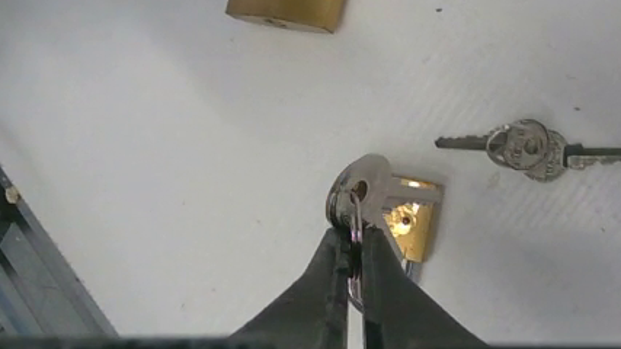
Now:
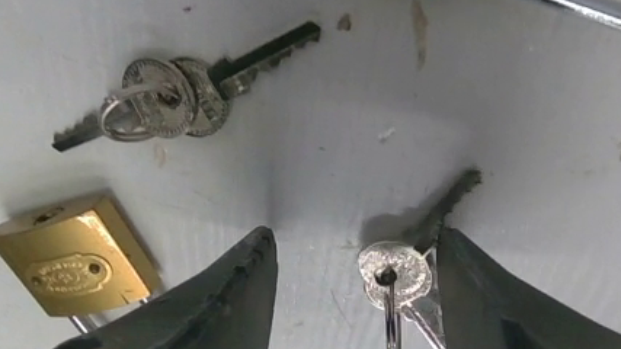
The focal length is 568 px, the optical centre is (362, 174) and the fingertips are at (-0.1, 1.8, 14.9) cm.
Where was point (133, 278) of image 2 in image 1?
[419, 243]
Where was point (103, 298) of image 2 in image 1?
[397, 242]
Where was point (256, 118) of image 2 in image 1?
[573, 188]
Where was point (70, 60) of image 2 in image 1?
[486, 102]
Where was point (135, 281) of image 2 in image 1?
[420, 246]
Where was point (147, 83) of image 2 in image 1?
[525, 134]
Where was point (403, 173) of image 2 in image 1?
out of view
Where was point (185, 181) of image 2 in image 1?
[496, 205]
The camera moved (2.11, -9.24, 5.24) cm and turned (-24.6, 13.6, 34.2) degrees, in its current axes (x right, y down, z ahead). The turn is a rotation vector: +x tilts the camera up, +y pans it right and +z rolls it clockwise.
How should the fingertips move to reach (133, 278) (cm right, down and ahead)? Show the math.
Same point in image 1: (419, 243)
Lens distortion: small
Without the rotation = (419, 243) rotated by (24.6, -13.6, -34.2) degrees = (245, 1)
Shift in y = 1 - 278 = -277 px
Pixels from centre = 1 - 174 = -173 px
Depth = (focal length * move down - pixels from centre * move ahead) / shift = (568 * (-9.24) - (-173) * 5.24) / (-277) = (-5248.32 - (-906.52)) / (-277) = -4341.8 / (-277) = 15.7 cm
Right of the camera = (x - centre x) * depth / focal length = (133 - 362) * 15.7 / 568 = -6.3 cm
Down from the camera = (y - centre y) * depth / focal length = (278 - 174) * 15.7 / 568 = 2.9 cm
From the fingertips = (right, down, depth) - fingertips = (-6.3, 2.9, 15.7) - (-0.1, 1.8, 14.9) = (-6.2, 1.1, 0.8) cm
Between the fingers? no
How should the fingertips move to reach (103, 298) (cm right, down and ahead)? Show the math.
Same point in image 1: (397, 242)
Lens distortion: small
Without the rotation = (397, 242) rotated by (24.6, -13.6, -34.2) degrees = (225, 13)
Shift in y = 13 - 298 = -285 px
Pixels from centre = 13 - 174 = -161 px
Depth = (focal length * move down - pixels from centre * move ahead) / shift = (568 * (-9.24) - (-161) * 5.24) / (-285) = (-5248.32 - (-843.64)) / (-285) = -4404.68 / (-285) = 15.5 cm
Right of the camera = (x - centre x) * depth / focal length = (103 - 362) * 15.5 / 568 = -7.1 cm
Down from the camera = (y - centre y) * depth / focal length = (298 - 174) * 15.5 / 568 = 3.4 cm
From the fingertips = (right, down, depth) - fingertips = (-7.1, 3.4, 15.5) - (-0.1, 1.8, 14.9) = (-7.0, 1.6, 0.6) cm
Between the fingers? no
